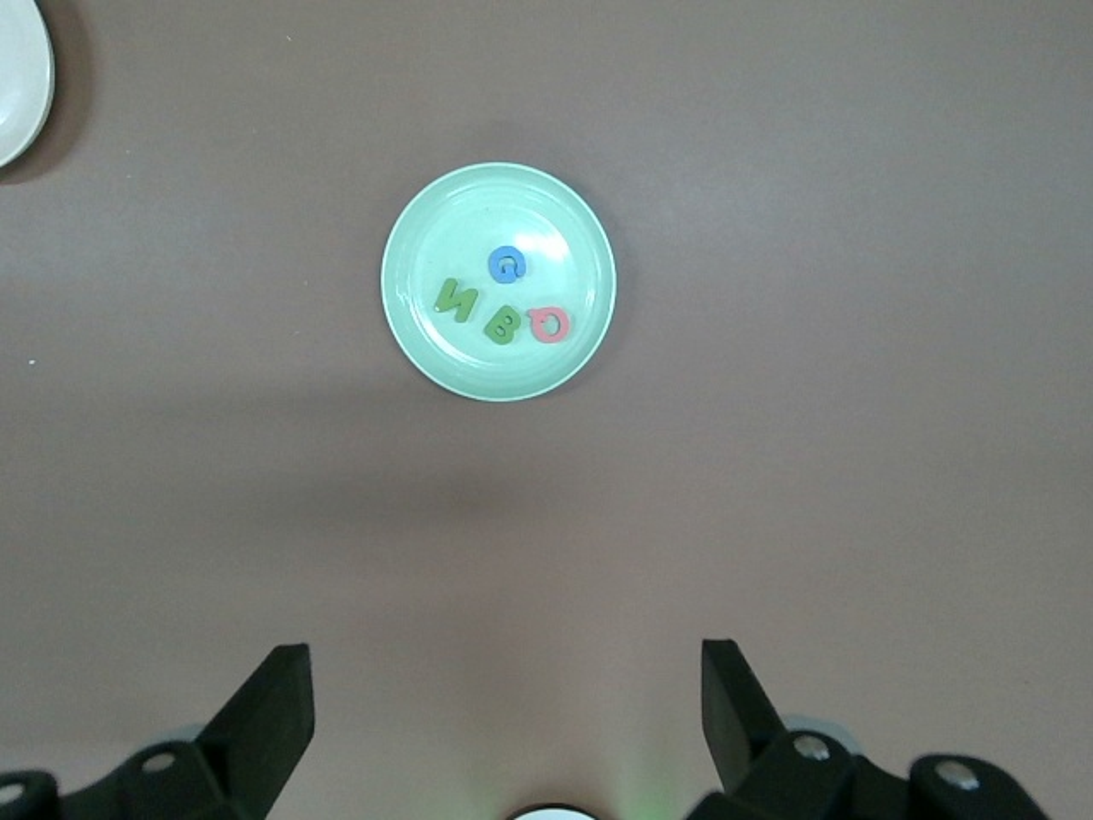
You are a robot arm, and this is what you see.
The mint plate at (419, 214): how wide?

0.198 meters.

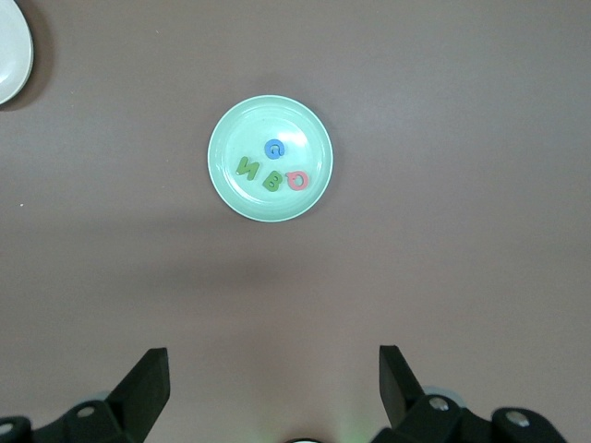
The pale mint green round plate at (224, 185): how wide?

0.199 meters.

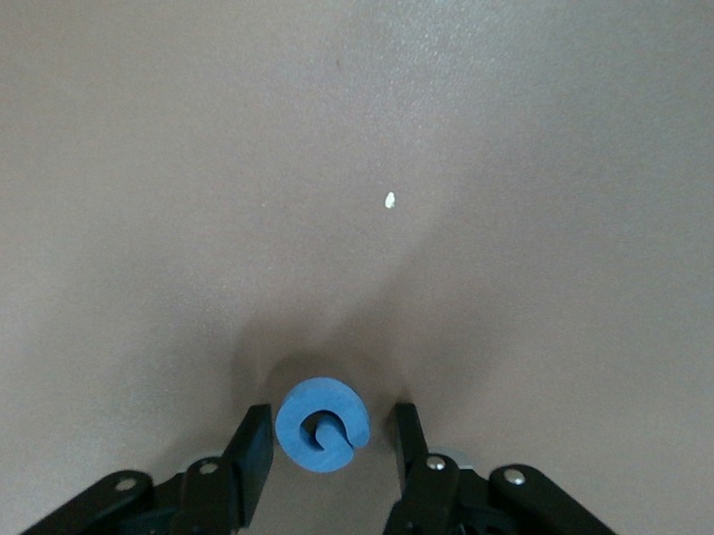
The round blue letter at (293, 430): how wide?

0.033 meters.

